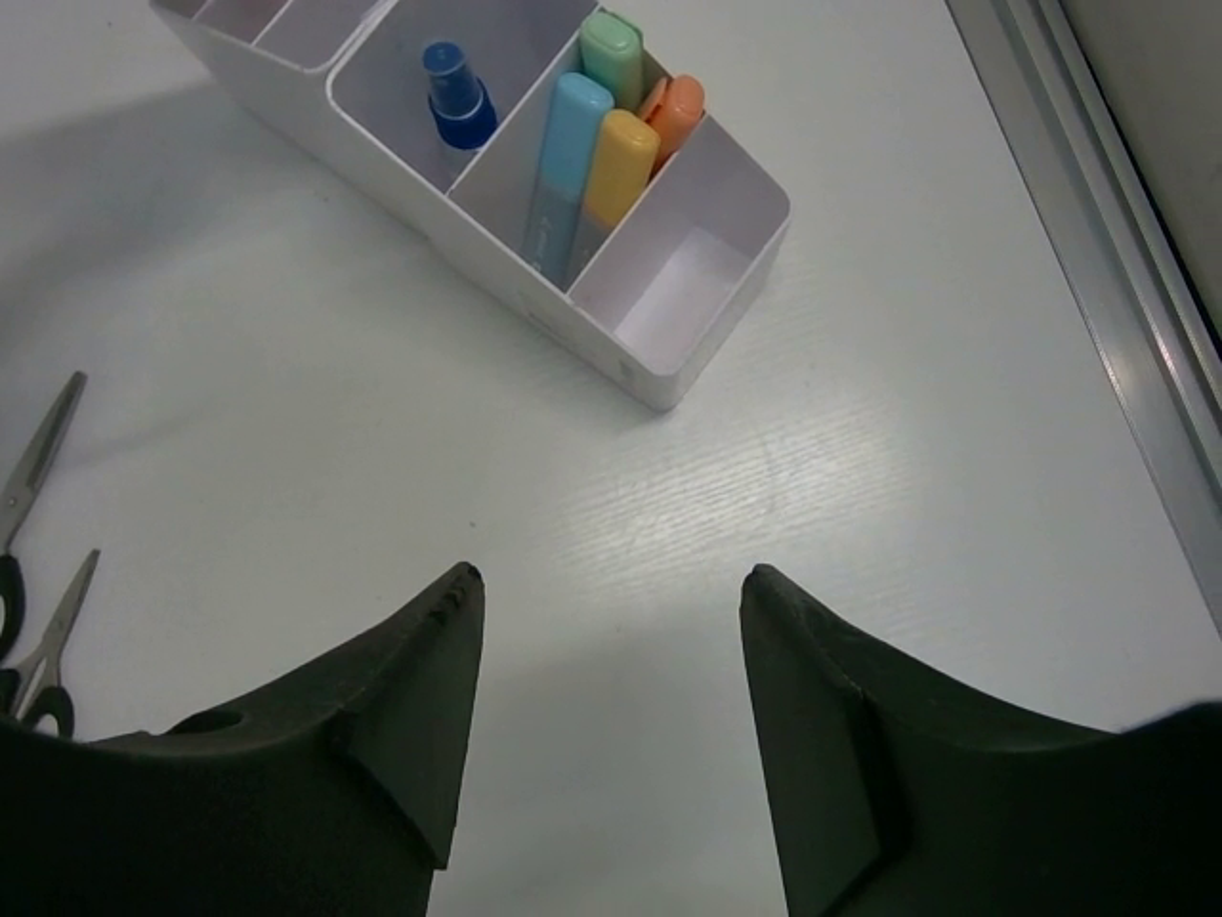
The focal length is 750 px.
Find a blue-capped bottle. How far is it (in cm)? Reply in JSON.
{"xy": [461, 104], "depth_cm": 26.5}
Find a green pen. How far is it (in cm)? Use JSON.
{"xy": [613, 42], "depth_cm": 26.3}
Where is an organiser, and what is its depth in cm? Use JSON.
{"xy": [329, 71], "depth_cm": 24.9}
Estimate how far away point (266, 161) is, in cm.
39.2
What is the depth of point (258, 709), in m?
0.078
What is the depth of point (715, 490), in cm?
35.5
